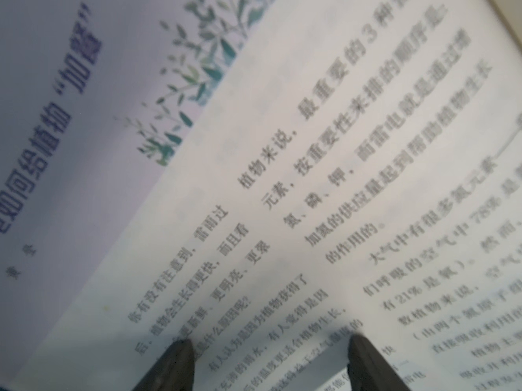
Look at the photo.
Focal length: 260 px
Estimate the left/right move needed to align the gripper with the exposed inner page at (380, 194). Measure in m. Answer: right 0.030 metres
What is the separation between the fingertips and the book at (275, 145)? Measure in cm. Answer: about 6.4 centimetres
